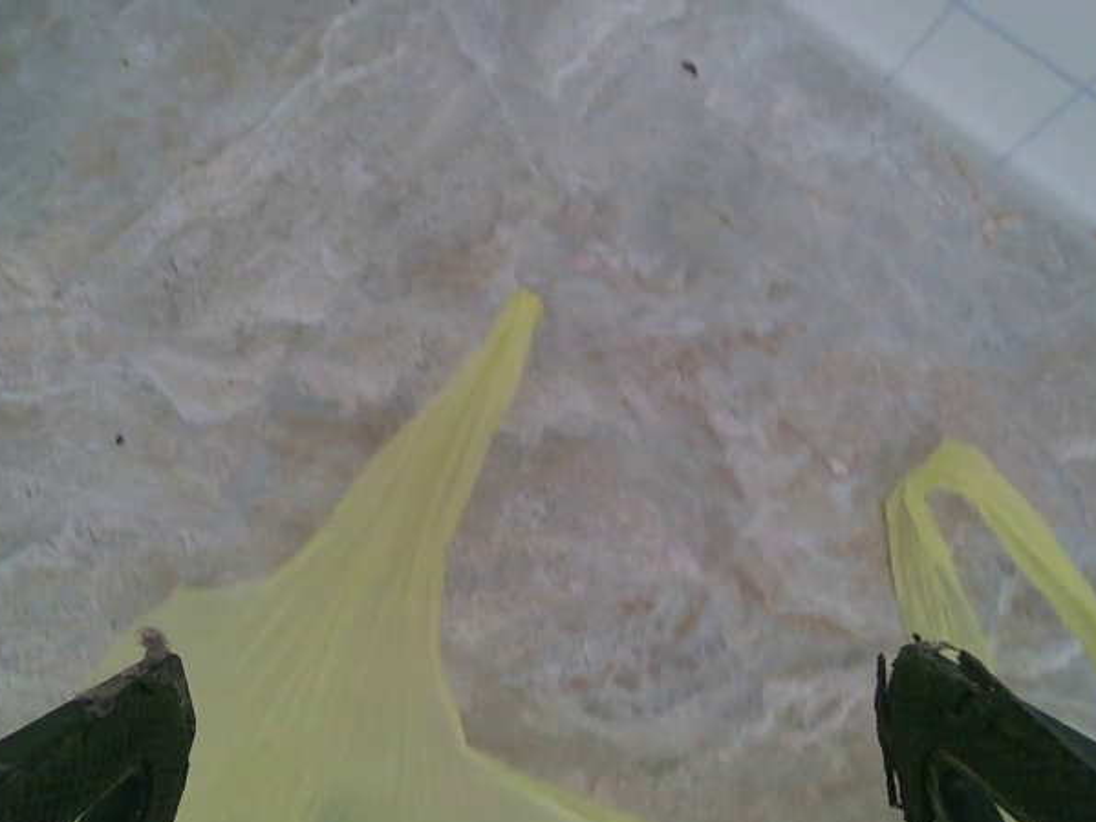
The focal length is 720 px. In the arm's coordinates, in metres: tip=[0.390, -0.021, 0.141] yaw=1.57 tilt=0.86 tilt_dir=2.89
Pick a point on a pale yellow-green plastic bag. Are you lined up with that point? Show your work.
Pale yellow-green plastic bag: at (335, 769)
Spot straight below the gripper: (413, 699)
Offset right in the image ≈ -0.022 m
Offset up in the image ≈ -0.019 m
Image right, in the arm's axes = (cos(yaw), sin(yaw)) = (cos(1.57), sin(1.57)) = (0.001, 1.000)
Image up, in the arm's axes = (-sin(yaw), cos(yaw)) = (-1.000, 0.001)
Move = offset right × image right + offset up × image up = -0.022 × (0.001, 1.000) + (-0.019) × (-1.000, 0.001) = (0.019, -0.022) m
New position = tip + move = (0.390, -0.021) + (0.019, -0.022) = (0.409, -0.043) m
Distance to move = √(0.019² + (-0.022)²) = 0.029 m
Lined up (within 0.02 m)? 0.029 ≥ 0.02, so no
